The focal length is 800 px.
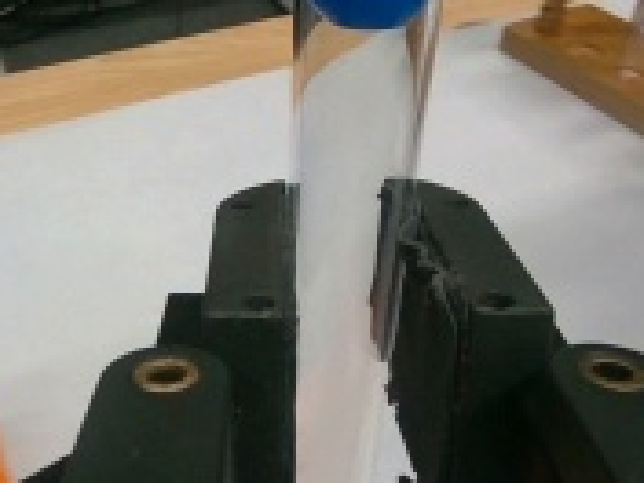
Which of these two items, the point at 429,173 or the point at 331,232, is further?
the point at 429,173

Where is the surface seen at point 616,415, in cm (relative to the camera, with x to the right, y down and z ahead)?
(2.4, 1.4, 6.7)

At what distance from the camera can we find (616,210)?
1.137 ft

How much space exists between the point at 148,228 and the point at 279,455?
0.249 m

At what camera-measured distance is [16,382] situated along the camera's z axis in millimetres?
257

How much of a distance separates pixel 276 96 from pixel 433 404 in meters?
0.337

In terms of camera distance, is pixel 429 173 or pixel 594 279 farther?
pixel 429 173

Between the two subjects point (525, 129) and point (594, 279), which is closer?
point (594, 279)

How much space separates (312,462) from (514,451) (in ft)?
0.085

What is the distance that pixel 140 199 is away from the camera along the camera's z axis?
0.336m

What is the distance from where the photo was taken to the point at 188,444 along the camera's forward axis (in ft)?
0.205

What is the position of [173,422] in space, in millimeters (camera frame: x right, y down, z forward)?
(-12, 15, 65)

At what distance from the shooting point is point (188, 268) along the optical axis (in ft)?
0.996

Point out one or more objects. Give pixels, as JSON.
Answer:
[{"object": "clear test tube", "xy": [353, 279]}]

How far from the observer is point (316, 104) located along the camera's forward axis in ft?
0.229

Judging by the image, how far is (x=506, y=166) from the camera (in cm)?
36.6

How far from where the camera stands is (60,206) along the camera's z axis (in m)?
0.328

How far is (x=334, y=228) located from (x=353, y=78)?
0.015 metres
